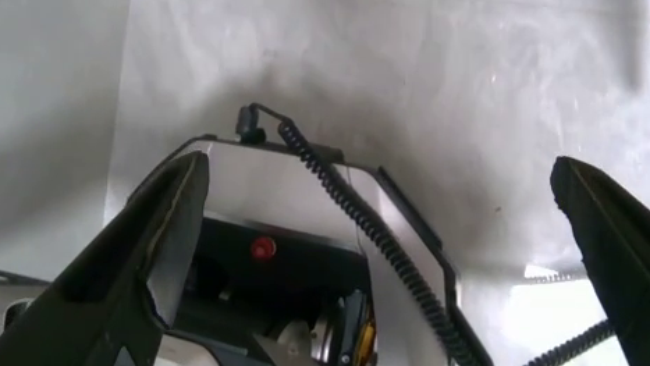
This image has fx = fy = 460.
I want to know how far the point at (645,27) is from the camera.
Options: 151.3 in | 44.9 in | 82.4 in | 24.4 in

24.4 in

What's nearer the camera in this picture, the point at (288,252) or the point at (465,203)?
Options: the point at (288,252) | the point at (465,203)

the point at (288,252)

Please tell me whether the point at (234,322) or the point at (578,316) is farther from the camera.
Options: the point at (234,322) | the point at (578,316)

the point at (578,316)

From this vantage point, how far off is the point at (608,16)?
Options: 24.9 in | 54.2 in | 36.7 in | 79.9 in

24.9 in

